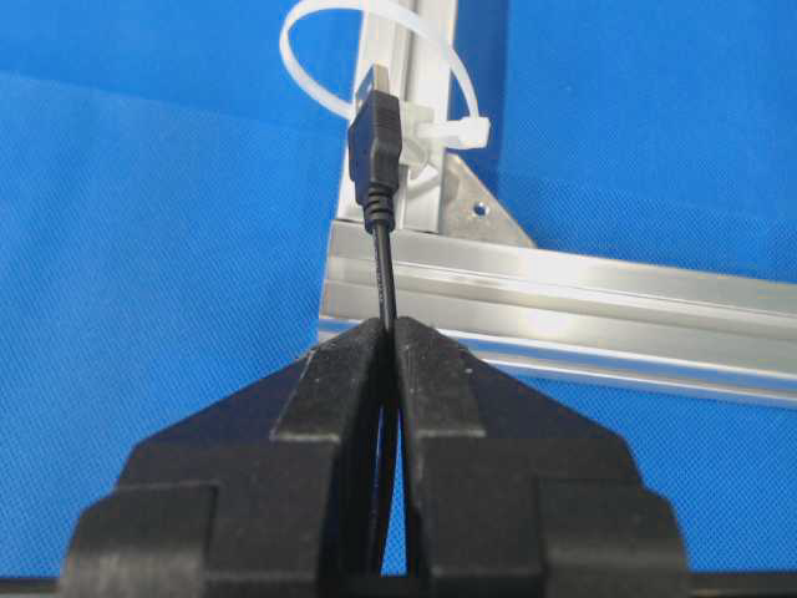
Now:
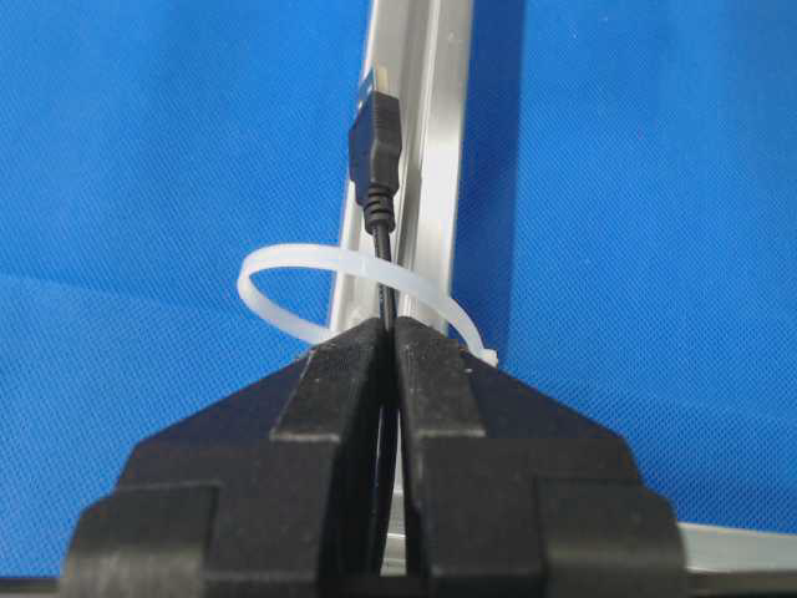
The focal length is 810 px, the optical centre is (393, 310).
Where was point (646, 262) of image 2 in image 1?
[619, 91]
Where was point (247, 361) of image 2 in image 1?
[280, 159]
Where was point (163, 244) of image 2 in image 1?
[207, 68]
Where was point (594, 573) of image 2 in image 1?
on the gripper
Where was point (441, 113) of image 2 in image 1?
out of view
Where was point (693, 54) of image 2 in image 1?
out of view
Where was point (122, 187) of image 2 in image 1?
[171, 23]
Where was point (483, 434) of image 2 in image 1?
on the gripper
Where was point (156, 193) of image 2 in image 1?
[200, 29]
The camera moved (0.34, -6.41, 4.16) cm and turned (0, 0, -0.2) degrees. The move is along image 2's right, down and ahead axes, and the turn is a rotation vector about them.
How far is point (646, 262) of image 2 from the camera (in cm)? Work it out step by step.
Match in image 1: (619, 91)
Lens distortion: small
With the camera's turn undone = (619, 91) rotated by (0, 0, 0.2) degrees = (620, 92)
Parallax in y = 92 - 262 = -170 px
Pixels from centre = 92 - 310 = -218 px
Depth = (focal length × move down - pixels from centre × move ahead) / parallax = (810 × (-6.41) - (-218) × 4.16) / (-170) = (-5192.1 - (-906.88)) / (-170) = -4285.22 / (-170) = 25.2 cm
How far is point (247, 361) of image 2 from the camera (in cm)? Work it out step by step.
Match in image 1: (280, 159)
Lens distortion: small
With the camera's turn undone = (280, 159) rotated by (0, 0, 0.2) degrees = (281, 159)
Parallax in y = 159 - 361 = -202 px
Pixels from centre = 159 - 310 = -151 px
Depth = (focal length × move down - pixels from centre × move ahead) / parallax = (810 × (-6.41) - (-151) × 4.16) / (-202) = (-5192.1 - (-628.16)) / (-202) = -4563.94 / (-202) = 22.6 cm
